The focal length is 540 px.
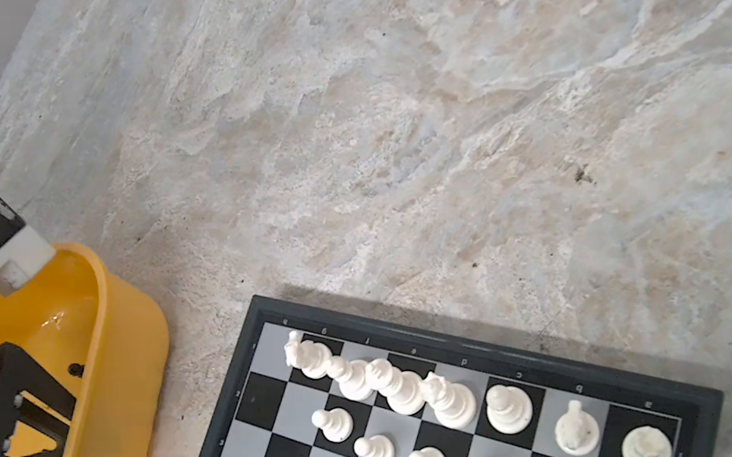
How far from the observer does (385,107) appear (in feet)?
1.245

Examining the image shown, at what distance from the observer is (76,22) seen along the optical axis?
60.2 cm

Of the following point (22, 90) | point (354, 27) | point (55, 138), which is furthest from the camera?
point (22, 90)

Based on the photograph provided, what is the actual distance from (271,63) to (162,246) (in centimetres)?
15.2

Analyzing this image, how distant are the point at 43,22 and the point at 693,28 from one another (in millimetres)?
603

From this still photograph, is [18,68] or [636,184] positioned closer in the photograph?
[636,184]

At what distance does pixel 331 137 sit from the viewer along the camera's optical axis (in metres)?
0.389

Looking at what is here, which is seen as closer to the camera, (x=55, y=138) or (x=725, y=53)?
(x=725, y=53)

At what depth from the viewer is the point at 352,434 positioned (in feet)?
0.871

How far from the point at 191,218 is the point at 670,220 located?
31.6cm

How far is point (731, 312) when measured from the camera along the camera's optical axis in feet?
0.769

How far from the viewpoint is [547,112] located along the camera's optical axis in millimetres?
324

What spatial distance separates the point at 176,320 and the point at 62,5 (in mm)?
399

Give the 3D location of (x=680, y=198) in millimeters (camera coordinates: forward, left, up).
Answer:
(268, -157, 12)

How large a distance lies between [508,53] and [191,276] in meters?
0.250

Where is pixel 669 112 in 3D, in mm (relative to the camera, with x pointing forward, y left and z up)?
(291, -159, 53)

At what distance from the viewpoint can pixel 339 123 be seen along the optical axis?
39.1 centimetres

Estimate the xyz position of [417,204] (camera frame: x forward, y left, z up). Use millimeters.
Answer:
(336, -31, 10)

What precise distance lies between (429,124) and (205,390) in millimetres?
213

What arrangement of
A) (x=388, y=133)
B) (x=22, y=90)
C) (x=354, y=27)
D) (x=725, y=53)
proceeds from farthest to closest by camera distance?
(x=22, y=90)
(x=354, y=27)
(x=388, y=133)
(x=725, y=53)

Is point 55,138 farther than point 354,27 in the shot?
Yes

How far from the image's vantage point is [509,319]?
278 mm

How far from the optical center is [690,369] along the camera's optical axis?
0.755ft
